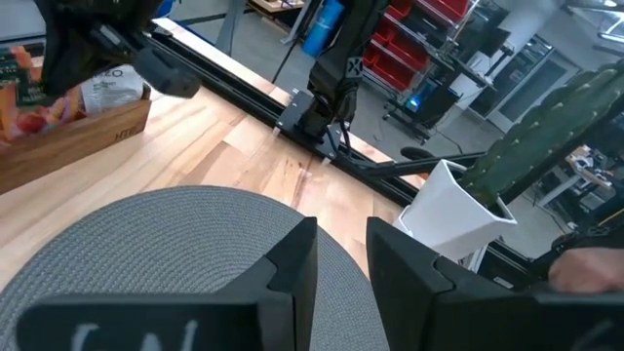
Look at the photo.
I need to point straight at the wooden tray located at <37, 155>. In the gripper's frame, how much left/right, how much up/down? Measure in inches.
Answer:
10.2 in left, 0.8 in down.
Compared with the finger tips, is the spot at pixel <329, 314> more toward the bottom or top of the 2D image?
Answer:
Bottom.
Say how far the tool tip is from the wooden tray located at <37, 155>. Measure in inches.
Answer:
12.2 in.
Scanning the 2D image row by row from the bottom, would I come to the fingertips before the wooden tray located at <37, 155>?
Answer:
Yes.
